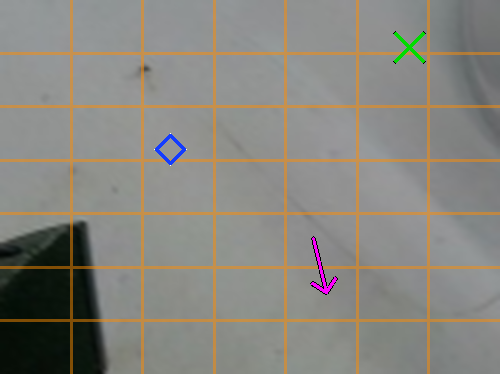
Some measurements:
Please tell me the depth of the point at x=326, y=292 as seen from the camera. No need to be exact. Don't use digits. twenty-four centimetres
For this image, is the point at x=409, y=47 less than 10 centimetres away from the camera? no
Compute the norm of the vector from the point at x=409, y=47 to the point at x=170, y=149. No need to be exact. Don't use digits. ten centimetres
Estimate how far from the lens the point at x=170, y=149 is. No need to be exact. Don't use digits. twenty-seven centimetres
